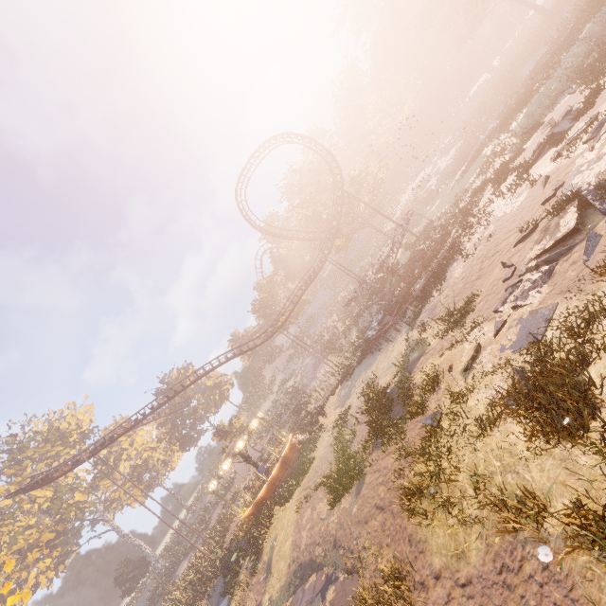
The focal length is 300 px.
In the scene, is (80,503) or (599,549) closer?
(599,549)

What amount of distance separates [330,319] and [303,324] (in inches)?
619

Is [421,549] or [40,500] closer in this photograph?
[421,549]

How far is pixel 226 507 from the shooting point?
38875mm

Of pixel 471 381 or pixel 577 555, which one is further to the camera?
pixel 471 381

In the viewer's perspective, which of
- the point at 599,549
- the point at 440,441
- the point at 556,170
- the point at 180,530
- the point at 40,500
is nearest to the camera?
the point at 599,549

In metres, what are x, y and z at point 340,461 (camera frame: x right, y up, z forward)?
(1.80, -7.62, 14.55)

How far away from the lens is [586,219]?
31.4 ft

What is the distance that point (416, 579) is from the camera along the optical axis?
6820 mm

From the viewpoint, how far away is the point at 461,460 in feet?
23.4

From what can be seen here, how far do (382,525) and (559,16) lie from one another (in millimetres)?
69020

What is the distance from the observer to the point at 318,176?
1731 inches

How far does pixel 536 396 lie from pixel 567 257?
18.2 ft

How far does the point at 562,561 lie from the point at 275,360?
7461cm

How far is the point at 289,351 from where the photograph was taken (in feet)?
236

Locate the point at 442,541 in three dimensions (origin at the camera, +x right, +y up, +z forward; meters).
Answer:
(3.01, -5.12, 6.52)

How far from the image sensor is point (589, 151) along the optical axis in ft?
40.2

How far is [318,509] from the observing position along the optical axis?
14406 mm

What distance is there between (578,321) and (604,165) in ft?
23.6

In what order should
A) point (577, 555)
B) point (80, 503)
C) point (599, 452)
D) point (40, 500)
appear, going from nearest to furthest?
point (577, 555) → point (599, 452) → point (40, 500) → point (80, 503)

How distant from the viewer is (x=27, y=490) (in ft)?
93.8

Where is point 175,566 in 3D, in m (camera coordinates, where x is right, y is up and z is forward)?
(-18.19, -37.67, 43.28)

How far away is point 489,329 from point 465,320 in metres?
2.45
